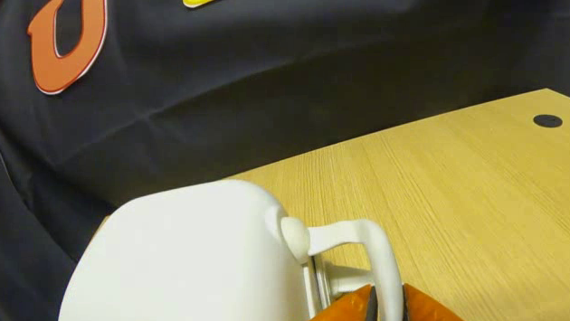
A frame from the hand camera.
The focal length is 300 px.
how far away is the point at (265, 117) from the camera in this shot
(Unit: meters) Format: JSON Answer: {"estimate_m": 0.490}
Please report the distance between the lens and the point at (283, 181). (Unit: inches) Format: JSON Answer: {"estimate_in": 18.4}
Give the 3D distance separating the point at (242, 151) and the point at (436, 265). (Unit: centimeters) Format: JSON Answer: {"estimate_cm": 39.3}
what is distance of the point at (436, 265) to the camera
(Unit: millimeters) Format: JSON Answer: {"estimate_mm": 223}
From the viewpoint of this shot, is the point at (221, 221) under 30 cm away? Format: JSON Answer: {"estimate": true}
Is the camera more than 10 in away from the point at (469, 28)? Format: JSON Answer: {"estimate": true}
